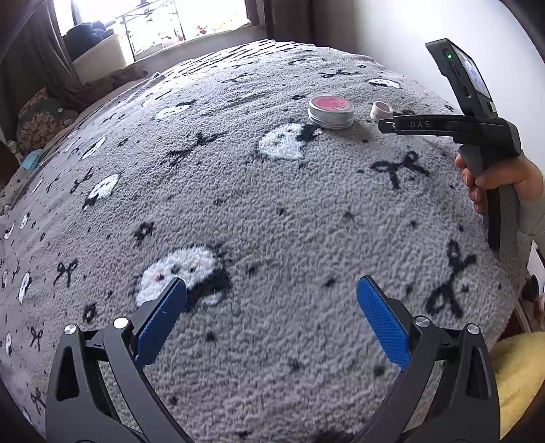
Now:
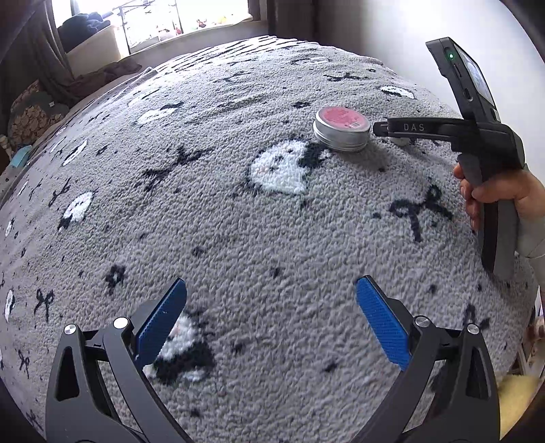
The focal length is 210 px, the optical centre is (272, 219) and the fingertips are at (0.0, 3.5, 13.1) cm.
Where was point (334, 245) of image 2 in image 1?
[326, 191]
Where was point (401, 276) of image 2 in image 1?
[383, 212]
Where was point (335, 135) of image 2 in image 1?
[325, 117]
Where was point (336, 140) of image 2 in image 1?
[326, 121]
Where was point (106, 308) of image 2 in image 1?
[134, 257]
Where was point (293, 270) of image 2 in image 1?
[294, 208]
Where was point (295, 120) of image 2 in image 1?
[293, 108]
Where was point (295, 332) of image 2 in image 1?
[298, 254]
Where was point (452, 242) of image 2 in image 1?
[429, 192]
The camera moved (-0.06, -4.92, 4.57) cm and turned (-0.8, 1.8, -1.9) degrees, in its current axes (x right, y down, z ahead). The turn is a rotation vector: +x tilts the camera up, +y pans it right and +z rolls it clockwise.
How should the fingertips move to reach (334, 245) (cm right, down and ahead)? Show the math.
Match in image 1: (326, 191)
Lens distortion: small
Corrected for the turn = (326, 191) rotated by (0.8, -1.8, 1.9) degrees = (320, 190)
Shift in y = 190 - 245 = -55 px
Pixels from centre = 190 - 219 = -29 px
Depth = (focal length * move down - pixels from centre * move ahead) / shift = (210 * (-4.92) - (-29) * 4.57) / (-55) = (-1033.2 - (-132.53)) / (-55) = -900.67 / (-55) = 16.4 cm
Right of the camera = (x - centre x) * depth / focal length = (334 - 272) * 16.4 / 210 = 4.8 cm
Down from the camera = (y - centre y) * depth / focal length = (245 - 219) * 16.4 / 210 = 2.0 cm
Offset = (right, down, depth) - fingertips = (4.8, 2.0, 16.4) - (0.0, 3.5, 13.1) = (4.8, -1.5, 3.3) cm
Is that point where the fingertips would close? no
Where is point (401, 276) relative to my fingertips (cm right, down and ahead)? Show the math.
Match in image 1: (383, 212)
Lens distortion: too large to triangulate
Depth: about 13.6 cm
Right of the camera: about 10.0 cm
Down from the camera: about 4.4 cm
Offset = (right, down, depth) - fingertips = (10.0, 4.4, 13.6) - (0.0, 3.5, 13.1) = (10.0, 0.9, 0.5) cm
Is that point where the fingertips would close? no
